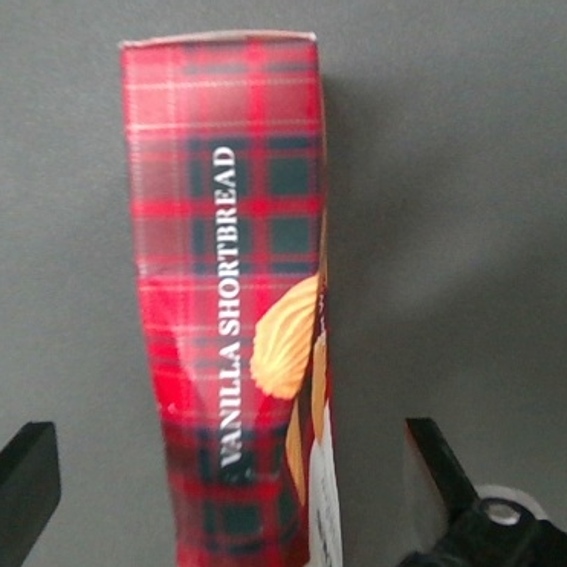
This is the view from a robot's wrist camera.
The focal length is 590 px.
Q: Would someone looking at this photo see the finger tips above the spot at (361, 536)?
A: yes
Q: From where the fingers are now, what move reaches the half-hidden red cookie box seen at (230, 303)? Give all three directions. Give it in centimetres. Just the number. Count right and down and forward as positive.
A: [+0.4, -4.7, -4.2]
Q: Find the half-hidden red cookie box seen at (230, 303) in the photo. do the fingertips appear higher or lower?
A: lower
